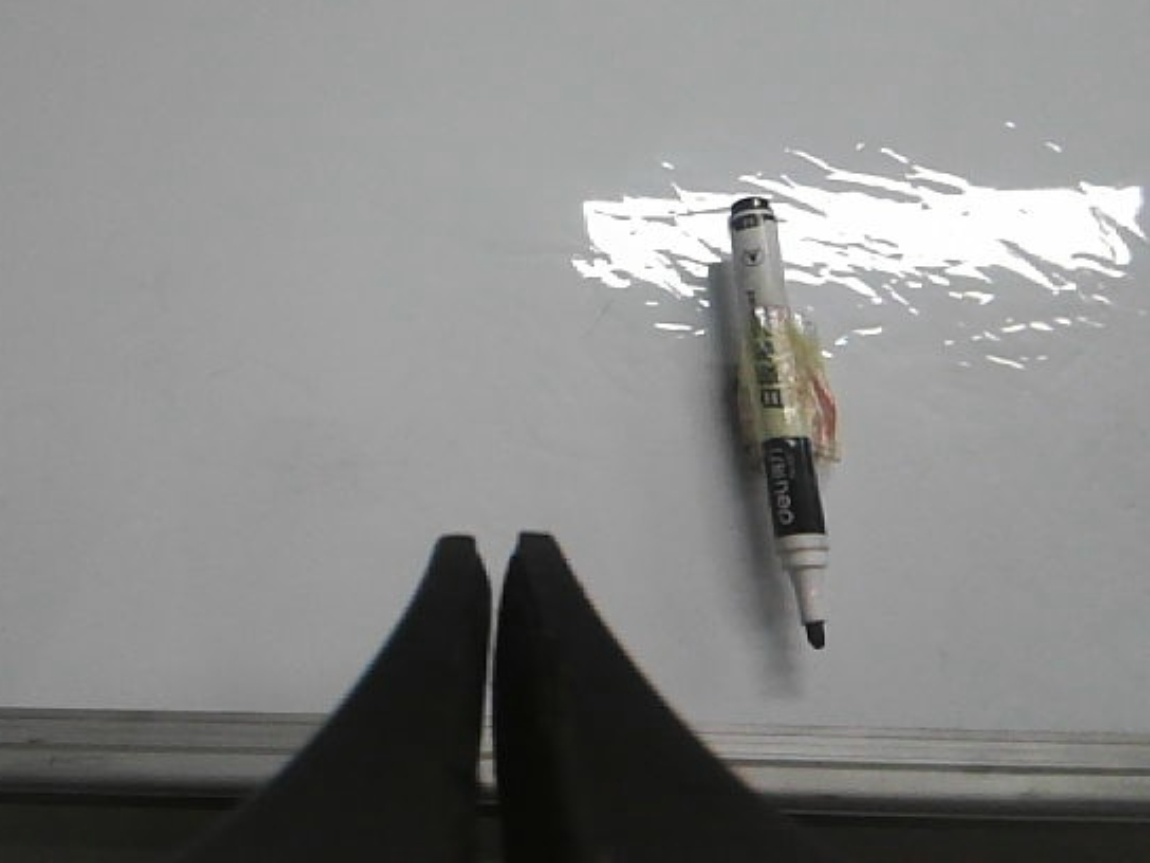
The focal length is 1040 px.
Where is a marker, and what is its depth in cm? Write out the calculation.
Position in the image: (781, 424)
Opposite edges: (748, 197), (815, 645)
Apparent span = sqrt((815 - 748)**2 + (645 - 197)**2) = 453 px
Actual span ~ 13.5 cm
Depth = focal length * actual span / apparent span = 1040 * 13.5 / 453 = 31.0 cm
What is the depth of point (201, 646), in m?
0.29
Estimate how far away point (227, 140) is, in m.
0.37
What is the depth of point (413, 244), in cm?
35.3
